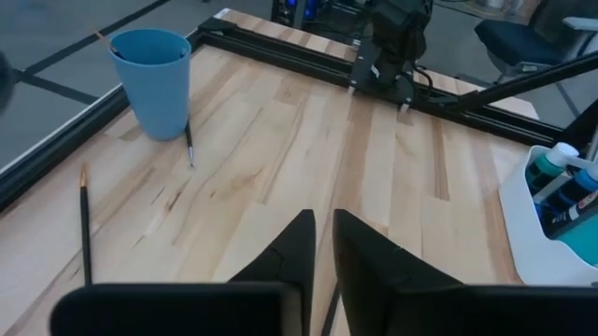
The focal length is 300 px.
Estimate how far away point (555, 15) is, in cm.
187.9
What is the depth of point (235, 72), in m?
0.555
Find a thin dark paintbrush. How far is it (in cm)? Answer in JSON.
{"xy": [86, 245], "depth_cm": 29.8}
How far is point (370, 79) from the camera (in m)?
0.568
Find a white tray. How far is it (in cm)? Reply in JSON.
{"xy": [548, 265], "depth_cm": 33.3}
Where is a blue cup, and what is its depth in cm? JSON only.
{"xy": [166, 74], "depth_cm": 32.8}
